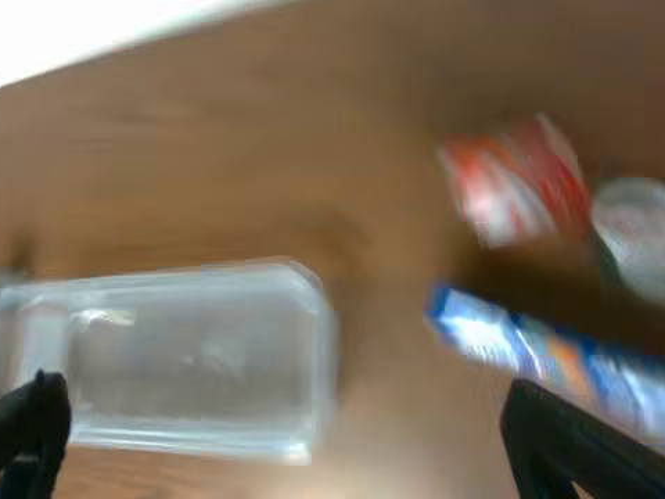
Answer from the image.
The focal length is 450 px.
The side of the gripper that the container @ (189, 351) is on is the left.
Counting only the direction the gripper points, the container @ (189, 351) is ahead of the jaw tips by 11 inches.
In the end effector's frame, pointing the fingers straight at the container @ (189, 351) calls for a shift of 4 inches to the left and 8 inches down.
